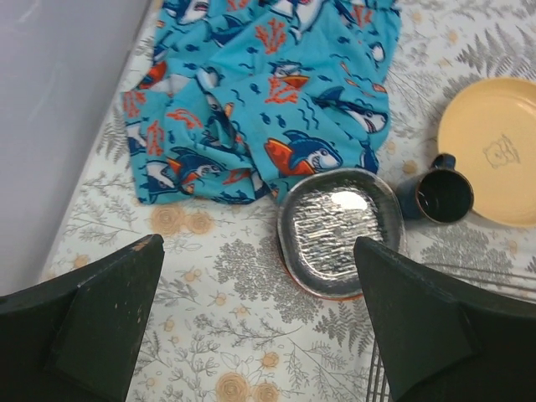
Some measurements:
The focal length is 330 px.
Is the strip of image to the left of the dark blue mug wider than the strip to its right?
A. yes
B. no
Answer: A.
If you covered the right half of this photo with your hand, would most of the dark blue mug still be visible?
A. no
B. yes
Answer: A.
